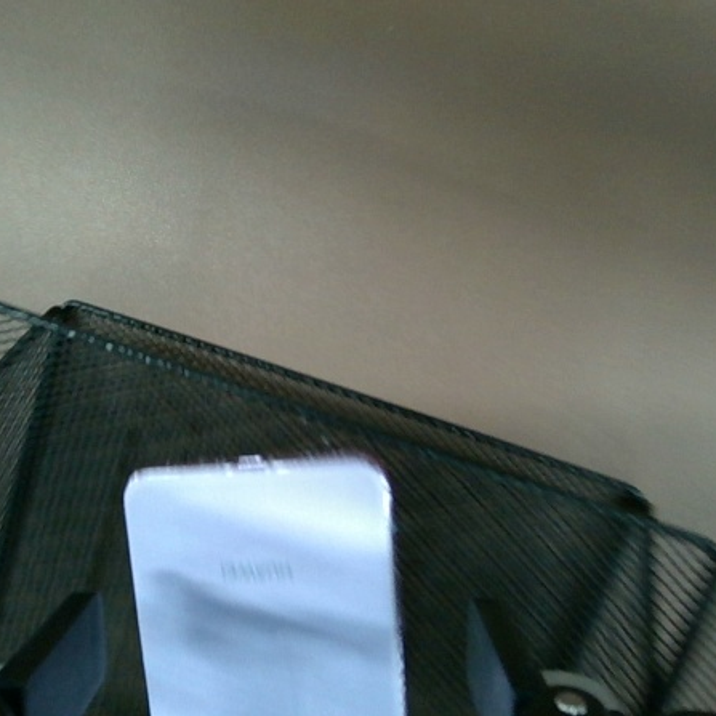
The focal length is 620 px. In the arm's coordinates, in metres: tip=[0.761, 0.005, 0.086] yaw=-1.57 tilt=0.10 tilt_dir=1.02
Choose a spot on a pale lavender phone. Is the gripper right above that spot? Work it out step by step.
Pale lavender phone: at (266, 627)
Where the gripper would land: (293, 606)
Gap right in the picture ≈ -0.008 m
Gap up in the picture ≈ -0.006 m
Picture right, in the arm's axes = (cos(yaw), sin(yaw)) = (cos(-1.57), sin(-1.57)) = (0.001, -1.000)
Picture up, in the arm's axes = (-sin(yaw), cos(yaw)) = (1.000, 0.001)
Move = gap right × picture right + gap up × picture up = -0.008 × (0.001, -1.000) + (-0.006) × (1.000, 0.001) = (-0.006, 0.008) m
New position = tip + move = (0.761, 0.005) + (-0.006, 0.008) = (0.755, 0.013) m
Distance to move = √((-0.006)² + 0.008²) = 0.010 m
Lined up (within 0.02 m)? 0.010 < 0.02, so yes
